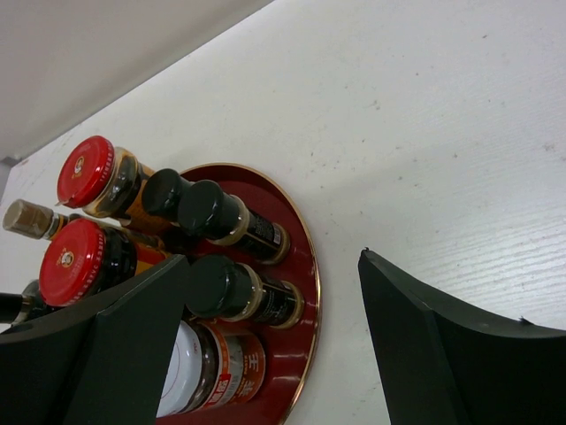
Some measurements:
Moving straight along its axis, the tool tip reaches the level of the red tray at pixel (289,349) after 1.9 cm.
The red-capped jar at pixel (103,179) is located 19.5 cm from the end effector's fingertips.
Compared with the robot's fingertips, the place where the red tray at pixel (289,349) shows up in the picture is lower.
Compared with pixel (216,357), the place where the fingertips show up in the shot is higher.
